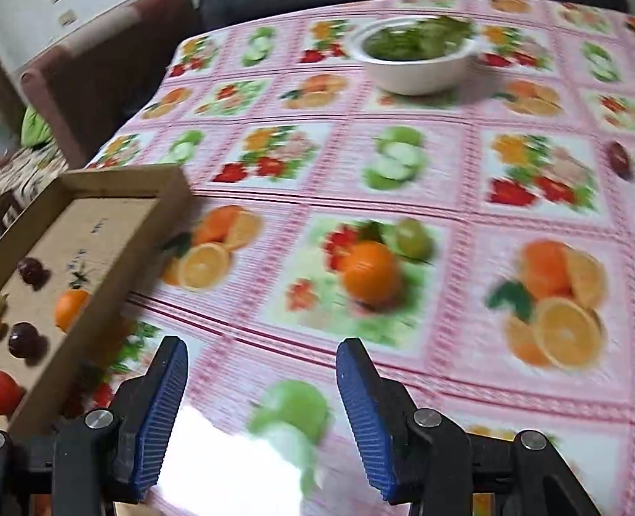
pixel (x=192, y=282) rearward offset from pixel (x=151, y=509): 11 centimetres.
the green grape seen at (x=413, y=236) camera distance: 23 centimetres.
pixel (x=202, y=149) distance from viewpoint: 39 centimetres.
